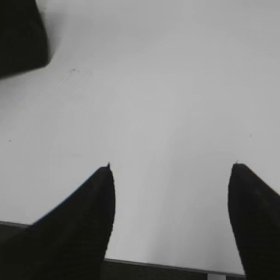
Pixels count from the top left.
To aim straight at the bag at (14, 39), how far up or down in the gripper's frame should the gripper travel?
2.0 centimeters up.
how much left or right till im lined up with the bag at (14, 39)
22.3 centimeters to the left.
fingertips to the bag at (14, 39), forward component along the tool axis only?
34.1 centimeters.
